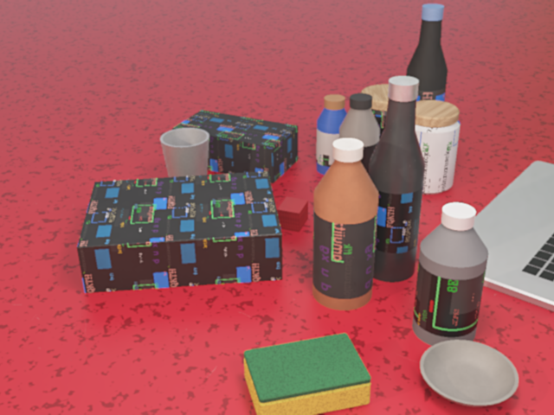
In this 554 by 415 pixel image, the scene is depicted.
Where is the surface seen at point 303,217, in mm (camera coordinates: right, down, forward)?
(34, 13, 915)

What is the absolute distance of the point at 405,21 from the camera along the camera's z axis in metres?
1.84

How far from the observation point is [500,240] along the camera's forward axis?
33.92 inches

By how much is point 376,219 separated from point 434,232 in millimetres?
70

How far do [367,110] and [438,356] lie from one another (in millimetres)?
364

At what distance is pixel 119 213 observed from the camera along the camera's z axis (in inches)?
32.54

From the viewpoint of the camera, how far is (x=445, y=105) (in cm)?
97.4

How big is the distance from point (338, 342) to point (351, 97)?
1.234 ft

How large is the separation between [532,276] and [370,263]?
0.20 metres

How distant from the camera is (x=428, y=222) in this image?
0.93 metres

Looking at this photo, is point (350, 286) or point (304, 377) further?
point (350, 286)

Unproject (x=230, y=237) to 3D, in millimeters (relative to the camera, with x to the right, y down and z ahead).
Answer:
(-52, 33, 778)

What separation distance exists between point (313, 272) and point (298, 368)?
0.509ft

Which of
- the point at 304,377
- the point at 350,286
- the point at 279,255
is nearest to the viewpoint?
the point at 304,377

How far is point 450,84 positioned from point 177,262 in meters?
0.82

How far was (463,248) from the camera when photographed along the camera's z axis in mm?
660

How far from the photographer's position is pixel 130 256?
0.78 m

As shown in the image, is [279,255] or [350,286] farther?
[279,255]

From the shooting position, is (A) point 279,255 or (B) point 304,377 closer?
(B) point 304,377

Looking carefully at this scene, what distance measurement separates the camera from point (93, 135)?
120.1cm

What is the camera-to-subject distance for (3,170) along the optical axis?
3.550 ft

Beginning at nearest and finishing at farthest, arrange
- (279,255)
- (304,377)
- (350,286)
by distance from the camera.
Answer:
1. (304,377)
2. (350,286)
3. (279,255)

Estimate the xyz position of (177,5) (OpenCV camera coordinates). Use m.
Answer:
(-0.293, -0.598, 2.053)
